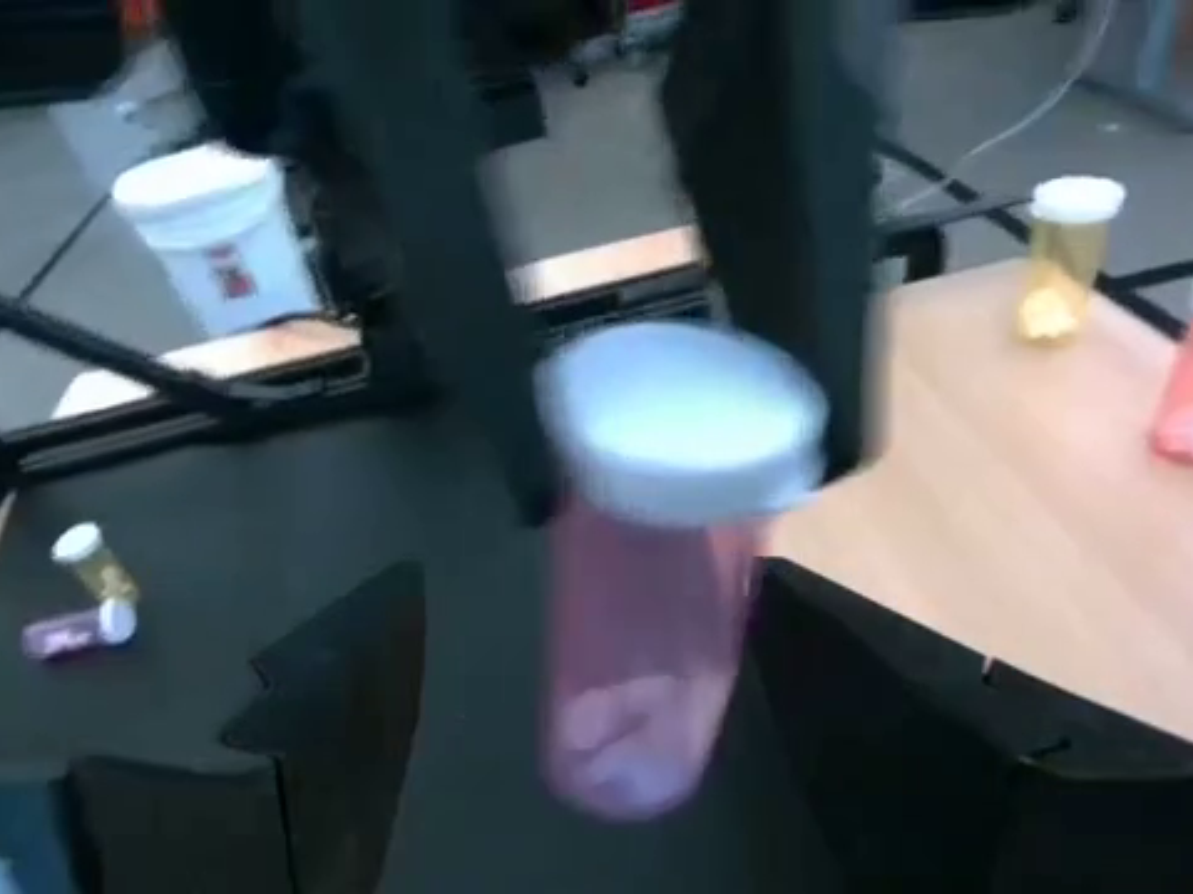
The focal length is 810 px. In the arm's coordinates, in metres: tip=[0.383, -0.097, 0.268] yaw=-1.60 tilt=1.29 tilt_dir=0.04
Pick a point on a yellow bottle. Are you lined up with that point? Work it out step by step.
Yellow bottle: at (1065, 254)
Going straight down, the gripper lands at: (586, 588)
Offset right in the image ≈ 0.187 m
Offset up in the image ≈ 0.214 m
Image right, in the arm's axes = (cos(yaw), sin(yaw)) = (cos(-1.60), sin(-1.60)) = (-0.029, -1.000)
Image up, in the arm's axes = (-sin(yaw), cos(yaw)) = (1.000, -0.029)
Move = offset right · image right + offset up · image up = 0.187 · (-0.029, -1.000) + 0.214 · (1.000, -0.029) = (0.209, -0.193) m
Goal = tip + move = (0.383, -0.097) + (0.209, -0.193) = (0.592, -0.290) m
Length of the move = √(0.209² + (-0.193)²) = 0.284 m
Lined up (within 0.02 m)? 0.284 ≥ 0.02, so no
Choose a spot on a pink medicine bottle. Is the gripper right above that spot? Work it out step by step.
Pink medicine bottle: at (659, 597)
Going straight down, the gripper lands at: (586, 588)
Offset right in the image ≈ 0.009 m
Offset up in the image ≈ -0.018 m
Image right, in the arm's axes = (cos(yaw), sin(yaw)) = (cos(-1.60), sin(-1.60)) = (-0.029, -1.000)
Image up, in the arm's axes = (-sin(yaw), cos(yaw)) = (1.000, -0.029)
Move = offset right · image right + offset up · image up = 0.009 · (-0.029, -1.000) + (-0.018) · (1.000, -0.029) = (-0.018, -0.008) m
Goal = tip + move = (0.383, -0.097) + (-0.018, -0.008) = (0.365, -0.105) m
Length of the move = √((-0.018)² + (-0.008)²) = 0.01970 m
Lined up (within 0.02 m)? 0.01970 < 0.02, so yes
